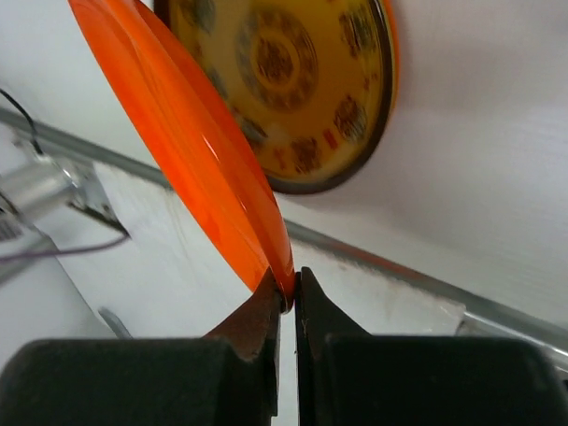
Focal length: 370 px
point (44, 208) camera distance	463 mm.
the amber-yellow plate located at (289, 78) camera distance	198 mm.
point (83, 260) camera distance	712 mm.
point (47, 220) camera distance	699 mm.
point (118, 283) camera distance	671 mm.
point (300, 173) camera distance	224 mm.
